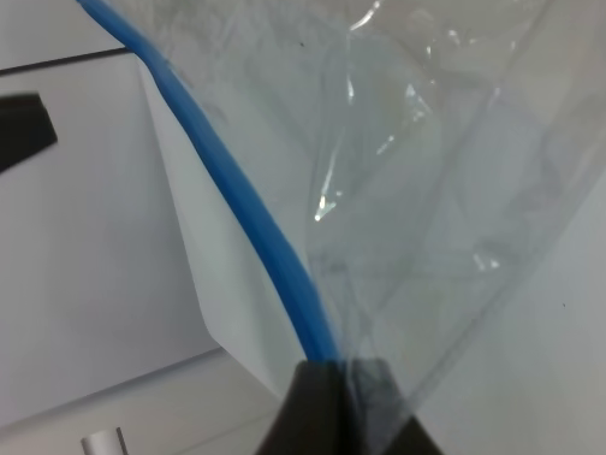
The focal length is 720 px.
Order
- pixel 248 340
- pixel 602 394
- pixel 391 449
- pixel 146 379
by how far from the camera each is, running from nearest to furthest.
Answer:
pixel 391 449 → pixel 602 394 → pixel 248 340 → pixel 146 379

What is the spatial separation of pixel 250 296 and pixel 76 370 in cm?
23.5

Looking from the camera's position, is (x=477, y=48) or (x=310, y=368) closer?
(x=310, y=368)

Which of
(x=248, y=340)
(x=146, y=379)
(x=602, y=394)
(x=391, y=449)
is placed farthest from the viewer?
(x=146, y=379)

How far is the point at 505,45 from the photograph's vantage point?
28.4cm

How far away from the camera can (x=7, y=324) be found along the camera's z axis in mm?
661

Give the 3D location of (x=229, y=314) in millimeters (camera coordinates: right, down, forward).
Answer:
(-63, 74, 619)

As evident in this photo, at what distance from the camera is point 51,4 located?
2.001 ft

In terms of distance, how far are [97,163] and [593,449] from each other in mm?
498

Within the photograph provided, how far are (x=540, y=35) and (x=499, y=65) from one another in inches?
0.84

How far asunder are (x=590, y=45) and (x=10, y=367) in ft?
1.930

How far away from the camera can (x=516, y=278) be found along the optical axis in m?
0.305

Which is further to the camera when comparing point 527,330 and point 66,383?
point 66,383

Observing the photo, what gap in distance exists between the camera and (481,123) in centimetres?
30.0

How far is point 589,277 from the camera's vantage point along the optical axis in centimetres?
27.3

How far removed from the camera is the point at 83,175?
0.656m

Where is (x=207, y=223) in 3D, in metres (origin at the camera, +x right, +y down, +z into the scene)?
(-0.080, -0.004, 0.609)

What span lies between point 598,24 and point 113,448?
2.848 feet

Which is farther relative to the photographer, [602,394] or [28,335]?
[28,335]

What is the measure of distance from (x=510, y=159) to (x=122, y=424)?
790 millimetres

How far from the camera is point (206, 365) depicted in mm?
983

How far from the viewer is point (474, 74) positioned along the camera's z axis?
0.299 meters

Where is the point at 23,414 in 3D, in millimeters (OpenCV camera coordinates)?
(-260, 174, 686)
